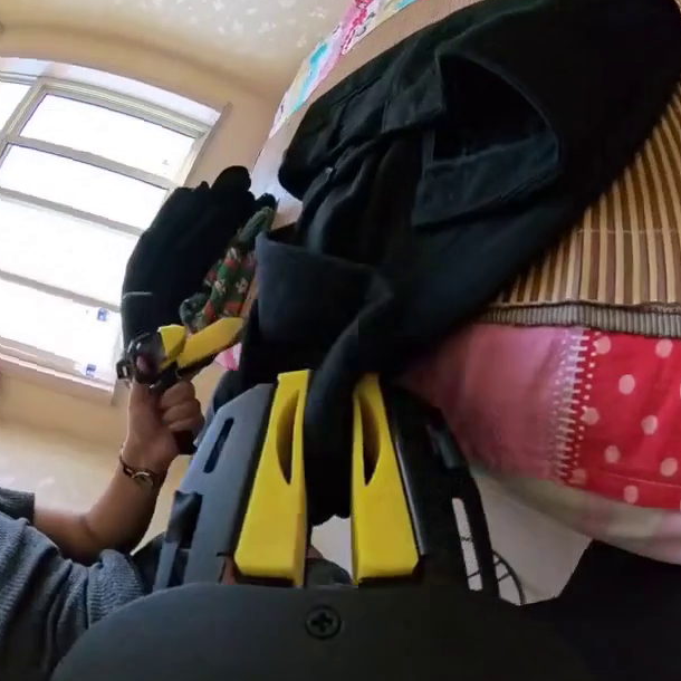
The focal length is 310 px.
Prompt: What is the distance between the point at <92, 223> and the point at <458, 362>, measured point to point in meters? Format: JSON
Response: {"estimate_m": 1.90}

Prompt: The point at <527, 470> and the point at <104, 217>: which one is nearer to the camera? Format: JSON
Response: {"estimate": "point at <527, 470>"}

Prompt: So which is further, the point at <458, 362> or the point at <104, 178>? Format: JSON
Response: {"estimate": "point at <104, 178>"}

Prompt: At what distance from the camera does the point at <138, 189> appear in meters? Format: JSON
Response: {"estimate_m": 1.43}

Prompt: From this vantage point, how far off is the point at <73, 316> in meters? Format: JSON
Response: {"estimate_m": 1.26}

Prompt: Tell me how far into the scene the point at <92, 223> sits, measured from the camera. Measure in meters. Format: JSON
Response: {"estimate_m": 1.30}

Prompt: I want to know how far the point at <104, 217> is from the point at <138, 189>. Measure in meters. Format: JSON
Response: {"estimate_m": 0.25}

